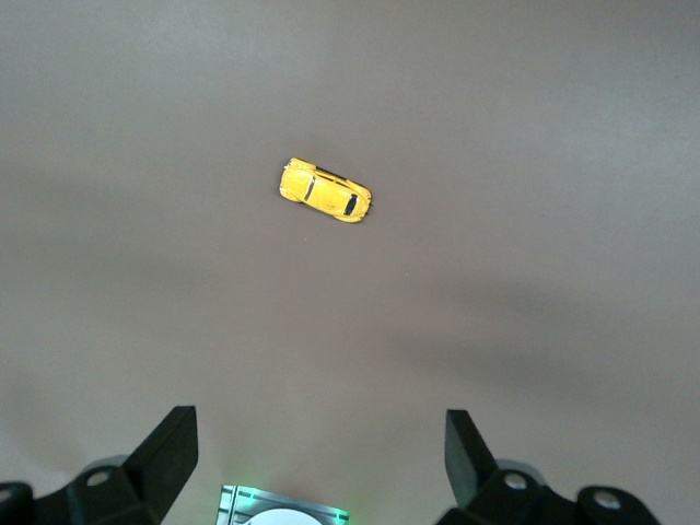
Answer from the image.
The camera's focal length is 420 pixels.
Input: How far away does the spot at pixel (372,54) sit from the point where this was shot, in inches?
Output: I'd say 18.3 in.
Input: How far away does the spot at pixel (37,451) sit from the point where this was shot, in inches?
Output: I'd say 24.9 in.
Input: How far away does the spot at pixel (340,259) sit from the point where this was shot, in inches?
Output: I'd say 20.9 in.
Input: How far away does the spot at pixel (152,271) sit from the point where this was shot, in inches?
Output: I'd say 21.5 in.
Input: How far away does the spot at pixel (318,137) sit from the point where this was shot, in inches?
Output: I'd say 19.4 in.
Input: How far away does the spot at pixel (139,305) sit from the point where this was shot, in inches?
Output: I'd say 22.1 in.
